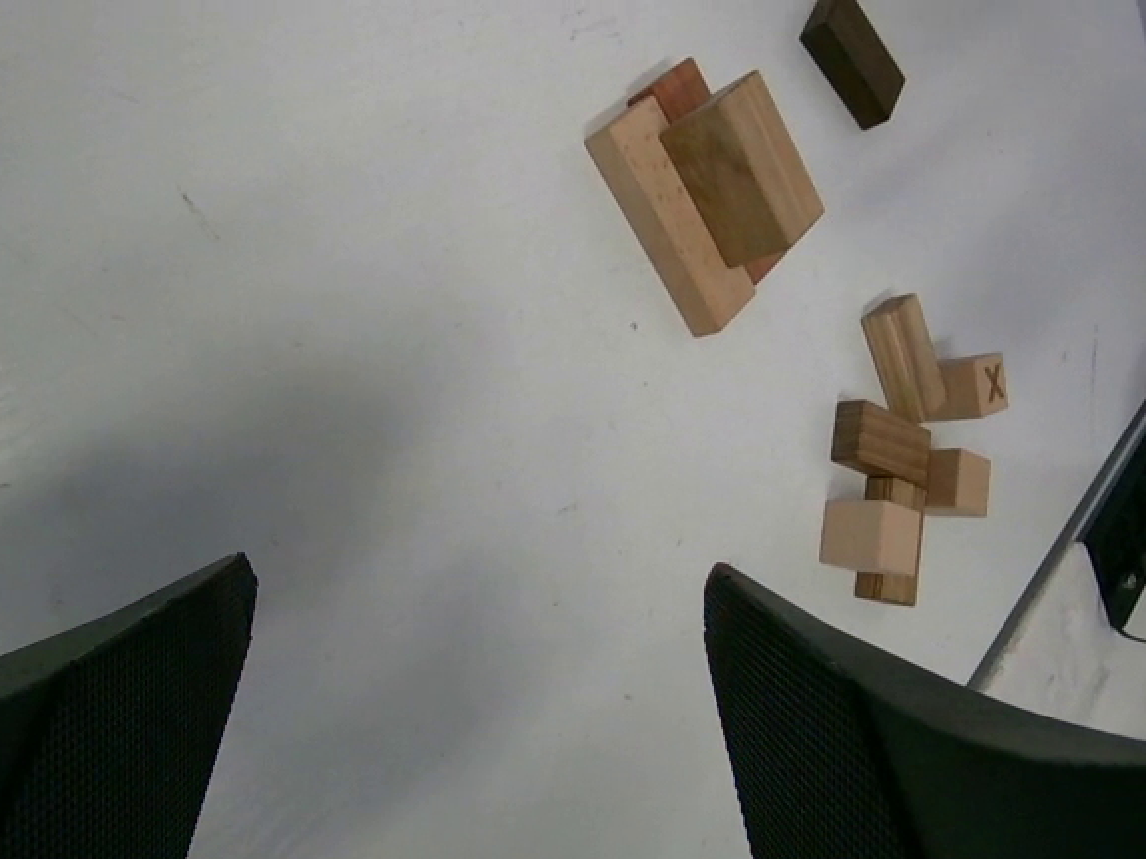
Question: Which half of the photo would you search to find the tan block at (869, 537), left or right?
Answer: right

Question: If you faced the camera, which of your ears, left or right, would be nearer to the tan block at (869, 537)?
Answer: left

